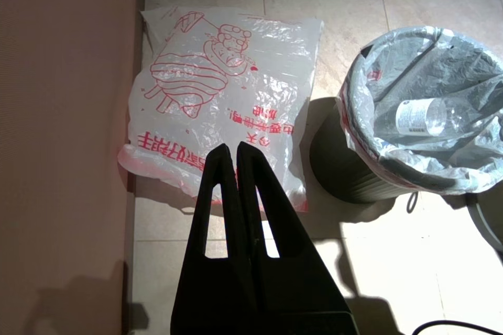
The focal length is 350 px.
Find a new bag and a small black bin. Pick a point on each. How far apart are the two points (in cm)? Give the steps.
New bag: at (214, 93), depth ~ 68.0 cm
Small black bin: at (339, 169), depth ~ 66.7 cm
Offset in the image plane ~ 28.3 cm
Depth offset = 68.0 - 66.7 = 1.3 cm
Distance = sqrt(offset in the image plane**2 + depth offset**2) = sqrt(28.3**2 + 1.3**2) = 28.3 cm
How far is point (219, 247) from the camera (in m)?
0.734
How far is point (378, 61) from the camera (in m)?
0.553
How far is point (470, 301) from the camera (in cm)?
69.5
